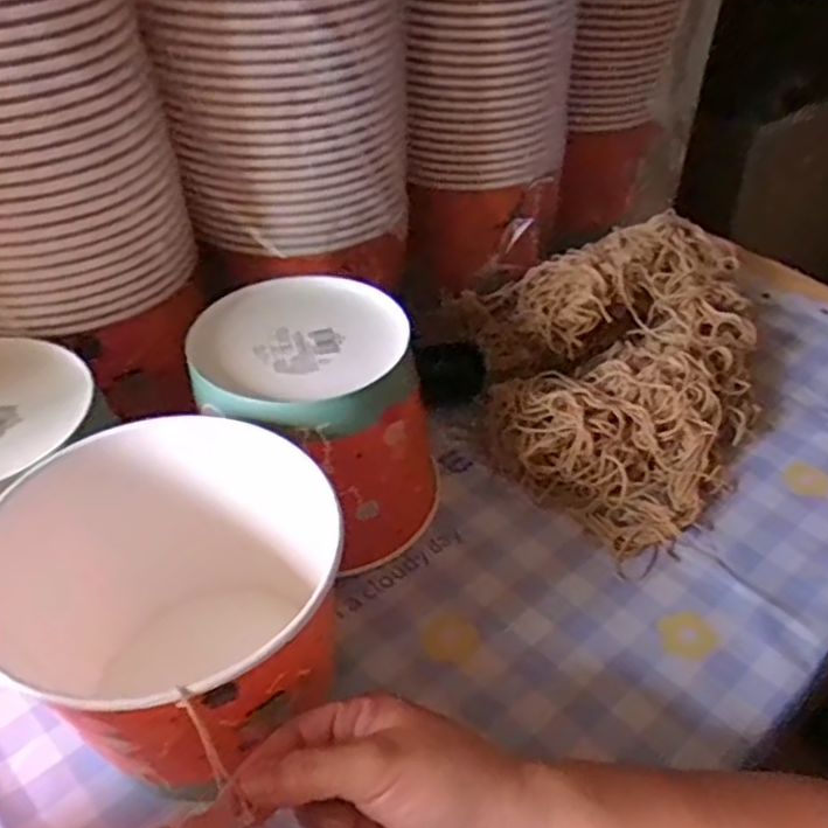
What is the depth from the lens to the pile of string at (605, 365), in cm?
61.9
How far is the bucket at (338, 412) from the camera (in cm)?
49.6
